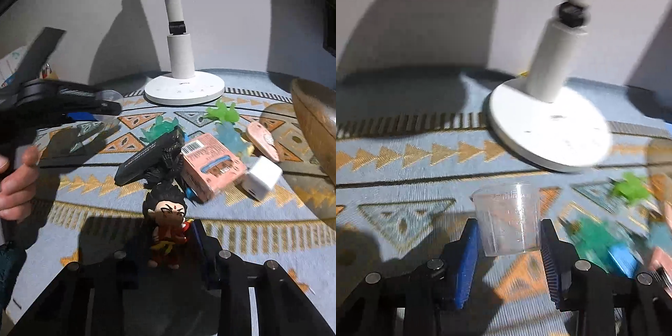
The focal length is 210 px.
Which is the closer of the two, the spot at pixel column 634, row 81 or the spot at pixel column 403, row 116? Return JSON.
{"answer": "spot at pixel column 403, row 116"}
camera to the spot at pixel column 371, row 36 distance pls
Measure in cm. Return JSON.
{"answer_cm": 19.5}
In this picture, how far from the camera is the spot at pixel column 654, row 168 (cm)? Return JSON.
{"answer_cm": 25.2}
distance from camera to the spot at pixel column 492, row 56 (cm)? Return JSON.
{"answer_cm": 26.8}
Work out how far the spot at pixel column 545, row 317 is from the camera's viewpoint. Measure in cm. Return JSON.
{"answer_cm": 12.2}
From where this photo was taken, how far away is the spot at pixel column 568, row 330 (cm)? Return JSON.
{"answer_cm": 11.6}
